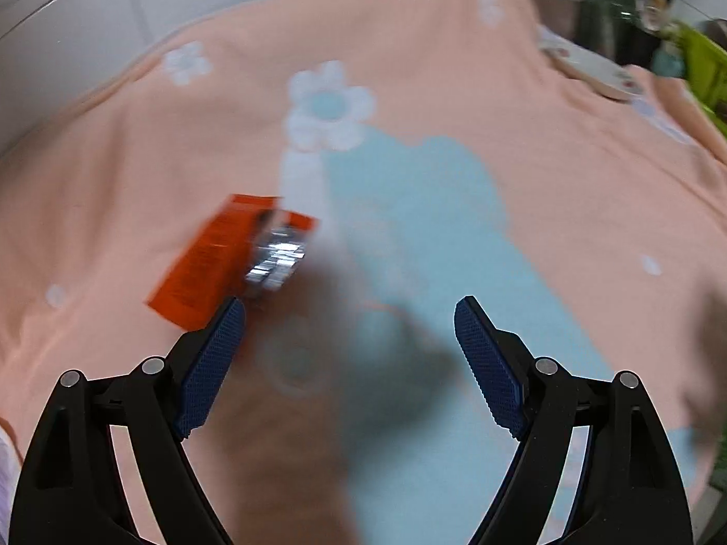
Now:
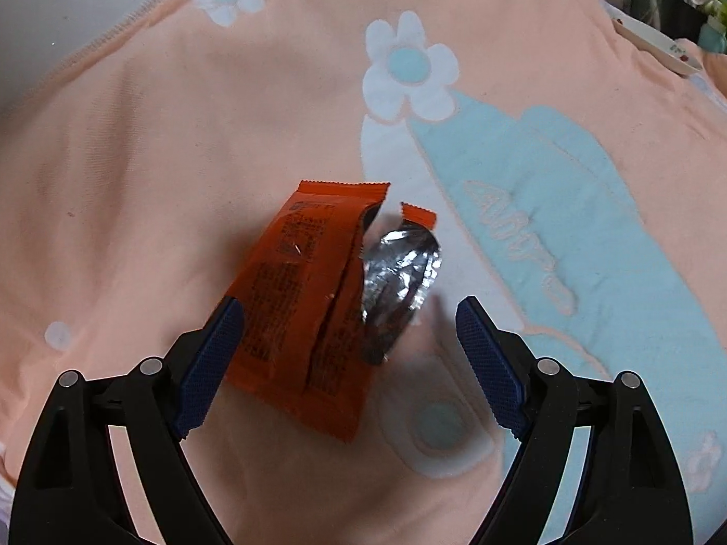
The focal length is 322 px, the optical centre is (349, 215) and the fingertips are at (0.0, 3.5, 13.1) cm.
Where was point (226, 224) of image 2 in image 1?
[179, 219]
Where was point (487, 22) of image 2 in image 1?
[407, 63]
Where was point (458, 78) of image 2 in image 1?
[371, 114]
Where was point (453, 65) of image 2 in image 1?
[369, 103]
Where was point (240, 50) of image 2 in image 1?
[193, 102]
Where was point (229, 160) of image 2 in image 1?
[182, 177]
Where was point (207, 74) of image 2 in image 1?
[170, 118]
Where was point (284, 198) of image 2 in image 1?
[221, 204]
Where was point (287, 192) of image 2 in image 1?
[223, 201]
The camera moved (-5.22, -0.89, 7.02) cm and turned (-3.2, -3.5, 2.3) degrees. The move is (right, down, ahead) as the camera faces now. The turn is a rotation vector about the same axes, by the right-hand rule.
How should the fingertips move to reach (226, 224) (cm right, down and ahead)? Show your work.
Match in image 1: (179, 219)
Lens distortion: too large to triangulate
Estimated depth ≈ 16.5 cm
Right of the camera ≈ -6.7 cm
Down from the camera ≈ 0.5 cm
From the fingertips = (right, down, depth) − fingertips = (-6.7, 0.5, 16.5) − (0.0, 3.5, 13.1) = (-6.7, -3.0, 3.4) cm
Between the fingers? no
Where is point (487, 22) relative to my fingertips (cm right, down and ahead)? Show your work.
Match in image 1: (407, 63)
Lens distortion: too large to triangulate
Estimated depth ≈ 23.7 cm
Right of the camera ≈ 12.7 cm
Down from the camera ≈ -17.7 cm
From the fingertips = (right, down, depth) − fingertips = (12.7, -17.7, 23.7) − (0.0, 3.5, 13.1) = (12.7, -21.2, 10.6) cm
Between the fingers? no
